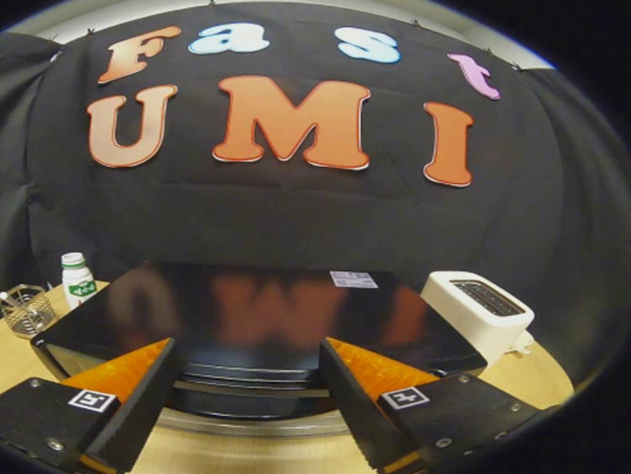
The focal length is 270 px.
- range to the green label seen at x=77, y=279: 28.7 centimetres
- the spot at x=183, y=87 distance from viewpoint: 44.6 centimetres
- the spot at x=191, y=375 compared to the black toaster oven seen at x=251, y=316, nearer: The spot at x=191, y=375
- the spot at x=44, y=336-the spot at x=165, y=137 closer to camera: The spot at x=44, y=336
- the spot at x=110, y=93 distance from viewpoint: 42.1 centimetres
